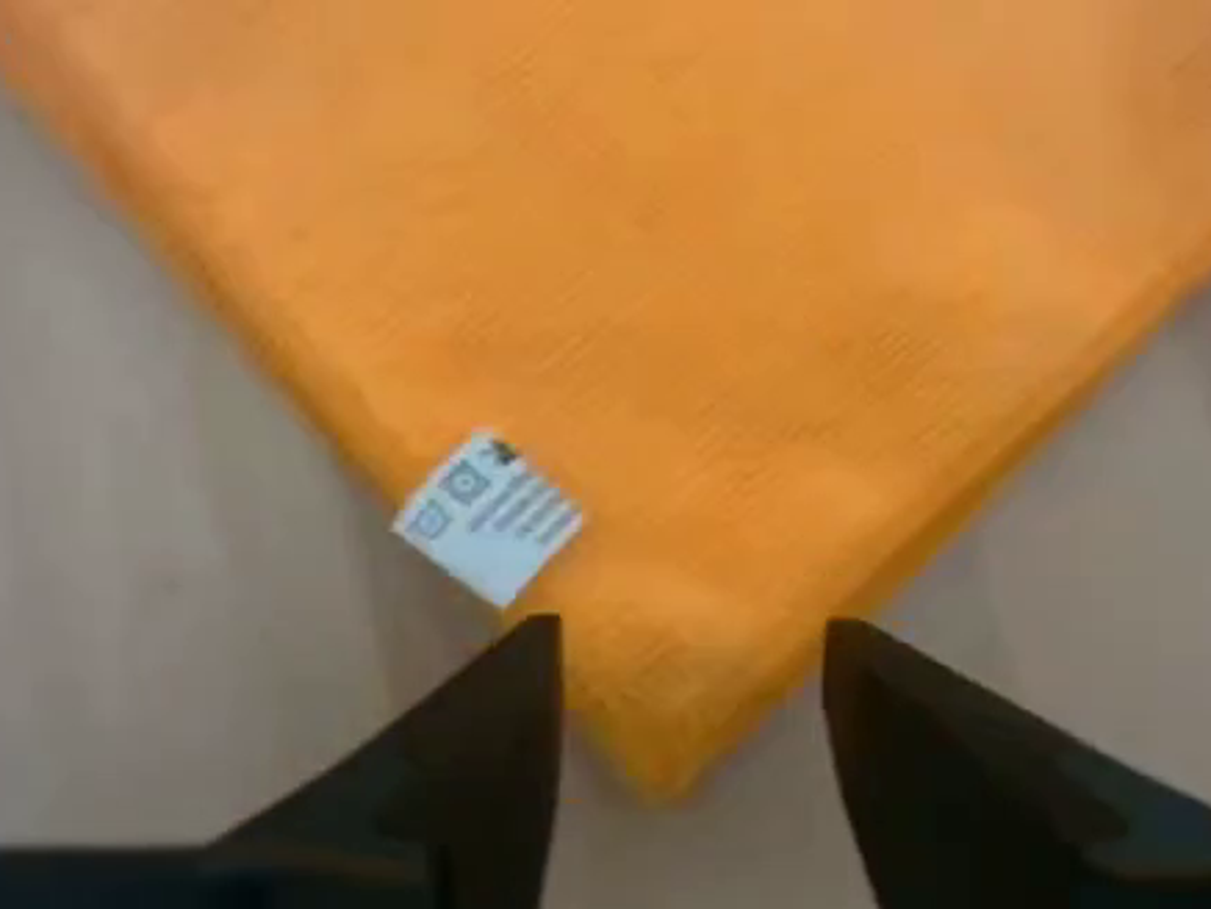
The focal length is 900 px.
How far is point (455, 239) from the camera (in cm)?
14.5
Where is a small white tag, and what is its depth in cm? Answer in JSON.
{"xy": [489, 516], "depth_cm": 13.7}
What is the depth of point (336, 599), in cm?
14.6
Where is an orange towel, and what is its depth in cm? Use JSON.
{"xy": [757, 248], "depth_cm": 14.7}
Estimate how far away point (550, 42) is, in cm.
15.3
